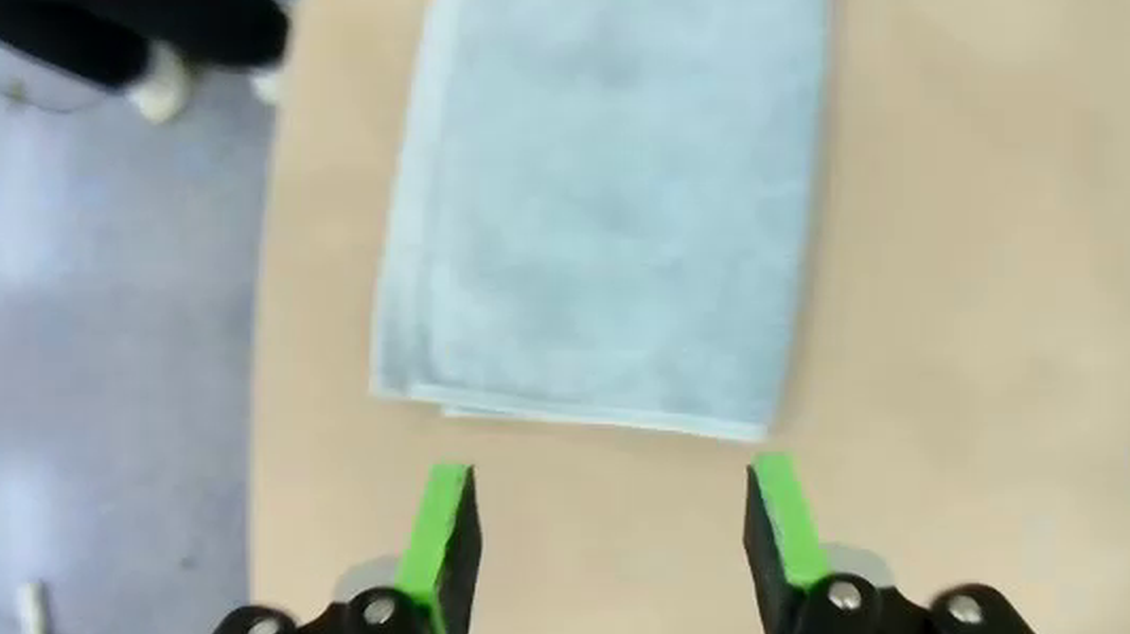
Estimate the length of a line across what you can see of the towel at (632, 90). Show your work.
True span ≈ 19.0 cm
Opposite edges: (416, 65), (819, 112)
Span in the image = √((819 − 416)² + (112 − 65)²) = 406 px
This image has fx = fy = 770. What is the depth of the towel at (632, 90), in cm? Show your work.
Depth = focal length × true span ÷ span in the image = 770 × 19.0 ÷ 406 = 36.0 cm
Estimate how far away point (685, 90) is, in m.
0.338
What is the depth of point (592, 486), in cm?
34.4
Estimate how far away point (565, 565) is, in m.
0.344
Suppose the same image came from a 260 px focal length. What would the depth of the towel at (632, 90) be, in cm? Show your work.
Depth = focal length × true span ÷ span in the image = 260 × 19.0 ÷ 406 = 12.2 cm
